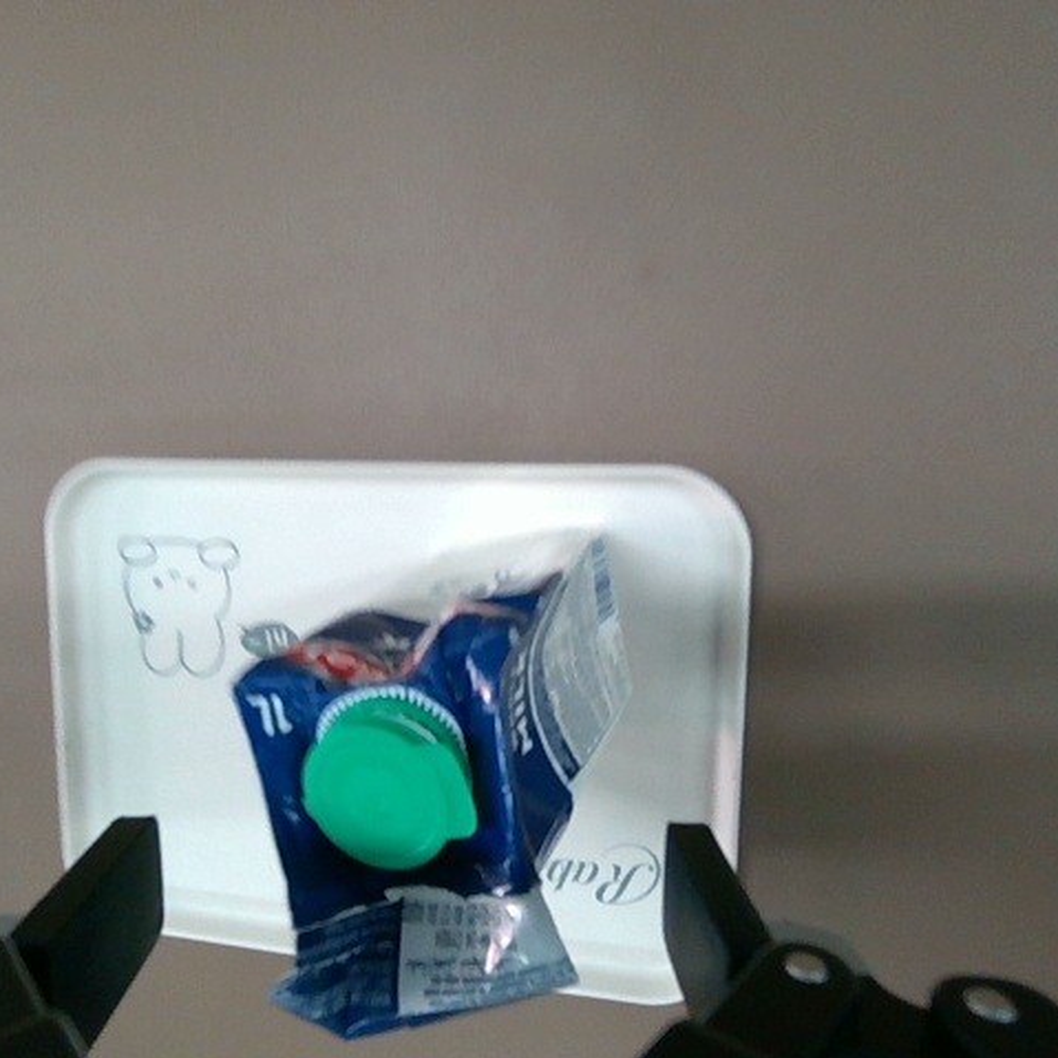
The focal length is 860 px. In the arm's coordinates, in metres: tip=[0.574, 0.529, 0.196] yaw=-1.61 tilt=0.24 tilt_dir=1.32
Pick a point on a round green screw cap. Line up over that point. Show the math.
Round green screw cap: pixel (387, 783)
Spot straight below the gripper: (437, 822)
Offset right in the image ≈ -0.010 m
Offset up in the image ≈ 0.008 m
Image right, in the arm's axes = (cos(yaw), sin(yaw)) = (cos(-1.61), sin(-1.61)) = (-0.039, -0.999)
Image up, in the arm's axes = (-sin(yaw), cos(yaw)) = (0.999, -0.039)
Move = offset right × image right + offset up × image up = -0.010 × (-0.039, -0.999) + 0.008 × (0.999, -0.039) = (0.008, 0.010) m
Target = tip + move = (0.574, 0.529) + (0.008, 0.010) = (0.582, 0.539) m
Distance to move = √(0.008² + 0.010²) = 0.013 m
Lined up to begin with (within 0.02 m)? 0.013 < 0.02, so yes
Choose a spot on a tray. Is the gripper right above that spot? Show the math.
Tray: pixel (268, 546)
Spot straight below the gripper: (437, 822)
Offset right in the image ≈ -0.130 m
Offset up in the image ≈ 0.040 m
Image right, in the arm's axes = (cos(yaw), sin(yaw)) = (cos(-1.61), sin(-1.61)) = (-0.039, -0.999)
Image up, in the arm's axes = (-sin(yaw), cos(yaw)) = (0.999, -0.039)
Move = offset right × image right + offset up × image up = -0.130 × (-0.039, -0.999) + 0.040 × (0.999, -0.039) = (0.045, 0.128) m
Target = tip + move = (0.574, 0.529) + (0.045, 0.128) = (0.619, 0.657) m
Distance to move = √(0.045² + 0.128²) = 0.136 m
Lined up (within 0.02 m)? 0.136 ≥ 0.02, so no
